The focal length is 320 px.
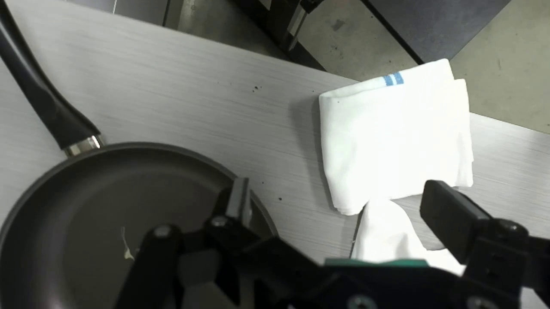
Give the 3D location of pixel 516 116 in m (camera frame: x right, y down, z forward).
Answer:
(1.060, -0.176, 1.403)

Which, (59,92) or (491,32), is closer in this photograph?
(59,92)

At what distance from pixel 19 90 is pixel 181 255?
408 millimetres

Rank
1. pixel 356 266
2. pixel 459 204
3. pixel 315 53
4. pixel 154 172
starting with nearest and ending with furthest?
1. pixel 356 266
2. pixel 459 204
3. pixel 154 172
4. pixel 315 53

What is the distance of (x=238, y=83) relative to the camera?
16.03 inches

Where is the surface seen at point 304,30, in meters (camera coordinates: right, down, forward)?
(0.114, -0.532, 1.335)

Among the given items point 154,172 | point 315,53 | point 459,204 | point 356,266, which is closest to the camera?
point 356,266

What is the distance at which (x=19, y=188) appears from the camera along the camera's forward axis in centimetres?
38.4

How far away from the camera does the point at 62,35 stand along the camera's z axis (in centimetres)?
38.5

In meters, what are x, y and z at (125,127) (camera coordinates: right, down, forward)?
(-0.191, -0.035, 0.396)

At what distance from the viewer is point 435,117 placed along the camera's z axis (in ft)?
1.316

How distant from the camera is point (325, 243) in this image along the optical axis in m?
0.423

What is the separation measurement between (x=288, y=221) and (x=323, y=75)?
19.9 cm

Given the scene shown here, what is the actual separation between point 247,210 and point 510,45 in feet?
5.612

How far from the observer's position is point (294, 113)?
0.415 metres

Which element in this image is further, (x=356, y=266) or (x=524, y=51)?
(x=524, y=51)

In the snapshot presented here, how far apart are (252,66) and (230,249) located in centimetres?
33.9

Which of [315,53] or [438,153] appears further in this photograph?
[315,53]

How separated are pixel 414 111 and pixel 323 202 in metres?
0.165

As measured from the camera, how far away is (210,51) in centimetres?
40.2

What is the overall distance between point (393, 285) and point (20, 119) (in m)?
0.456

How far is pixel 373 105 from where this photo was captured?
1.301ft

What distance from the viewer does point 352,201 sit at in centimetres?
39.9
